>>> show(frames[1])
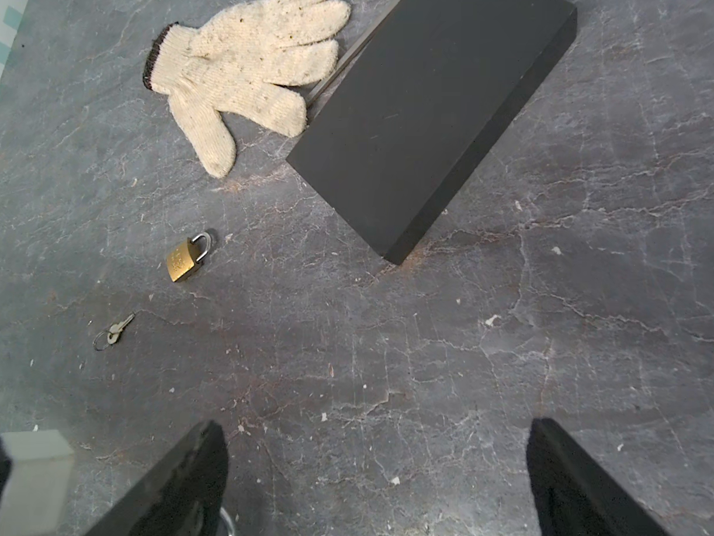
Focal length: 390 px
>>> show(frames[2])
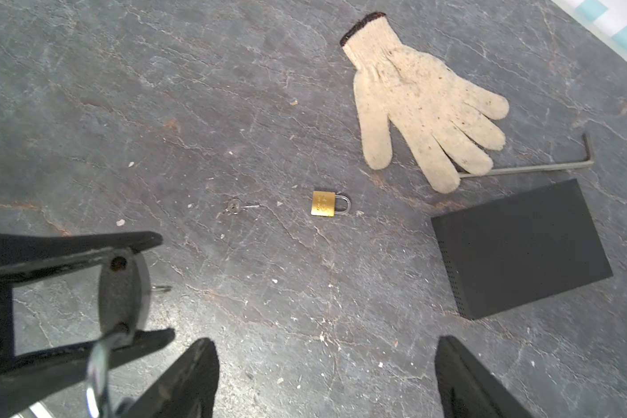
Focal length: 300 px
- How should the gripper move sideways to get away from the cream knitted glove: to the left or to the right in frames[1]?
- right
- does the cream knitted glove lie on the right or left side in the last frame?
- right
